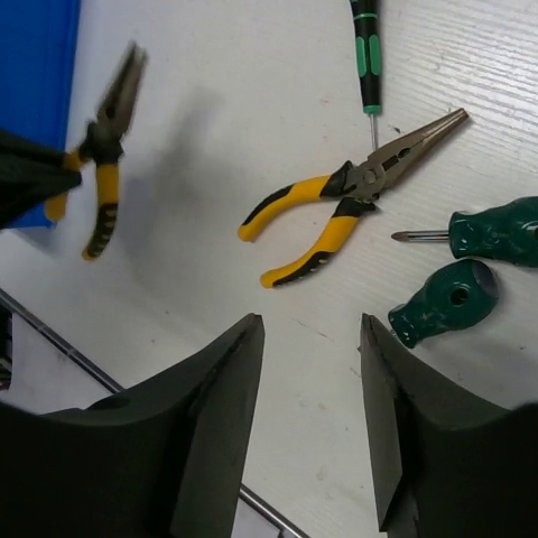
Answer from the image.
(1) Should the TCP slide left or right to align with the small green-and-black-handled screwdriver seen at (x=368, y=75)? Answer in JSON.
Solution: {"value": "right"}
(2) what is distance of the small green-and-black-handled screwdriver seen at (x=368, y=75) to the camera
(Unit: inches) Answer in JSON.
Solution: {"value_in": 9.6}
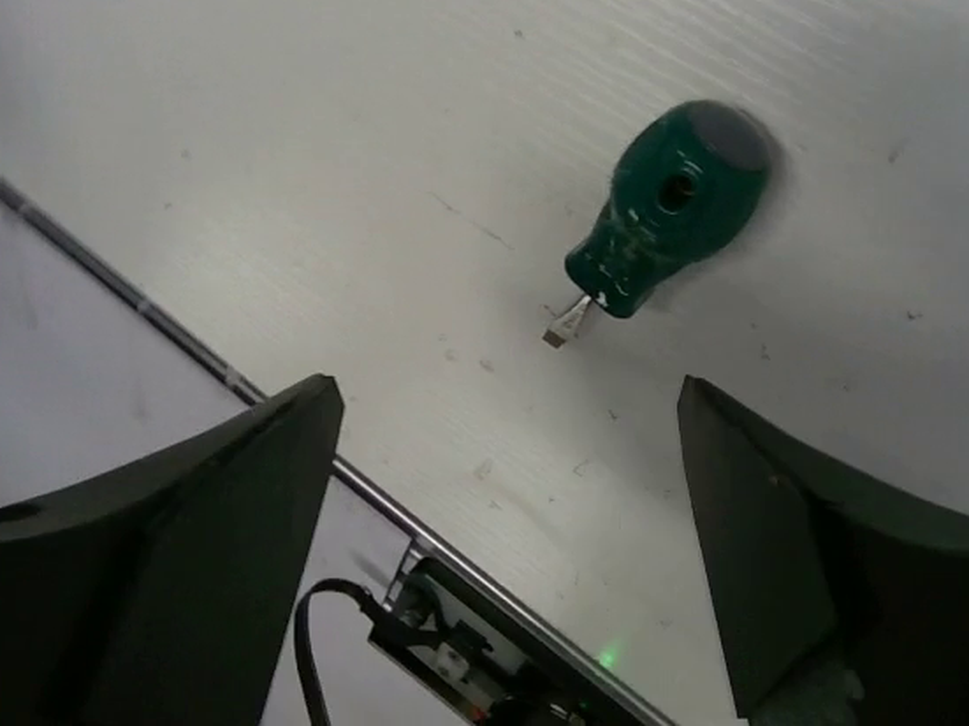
(3) Should the TCP slide left or right to align with the small green-and-black-handled screwdriver? Answer in JSON.
Solution: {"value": "right"}
(4) what is distance of the small green-and-black-handled screwdriver to the camera
(Unit: inches) Answer in JSON.
Solution: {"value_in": 6.2}
